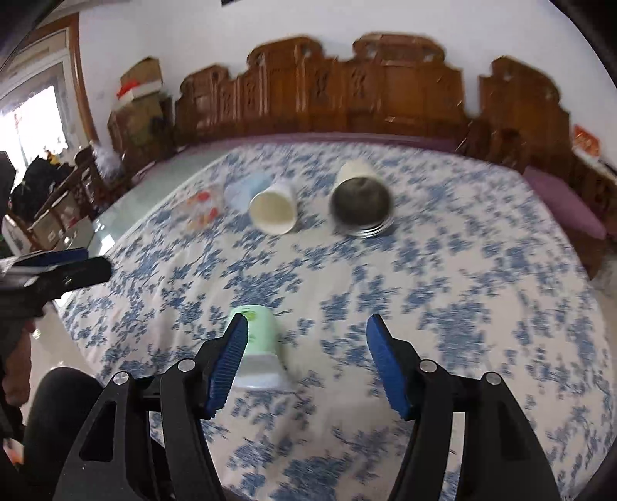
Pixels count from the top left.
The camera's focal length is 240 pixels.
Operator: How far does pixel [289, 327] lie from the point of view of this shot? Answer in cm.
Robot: It's about 23.8 centimetres away.
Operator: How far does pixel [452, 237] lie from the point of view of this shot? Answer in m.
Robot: Roughly 0.307 metres.
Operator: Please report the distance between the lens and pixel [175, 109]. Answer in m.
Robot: Depth: 1.515 metres.
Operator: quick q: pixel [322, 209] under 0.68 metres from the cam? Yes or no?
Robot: Yes
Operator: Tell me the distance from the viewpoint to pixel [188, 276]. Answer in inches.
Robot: Estimated at 12.4 inches.
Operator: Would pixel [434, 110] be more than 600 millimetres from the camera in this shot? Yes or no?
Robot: Yes
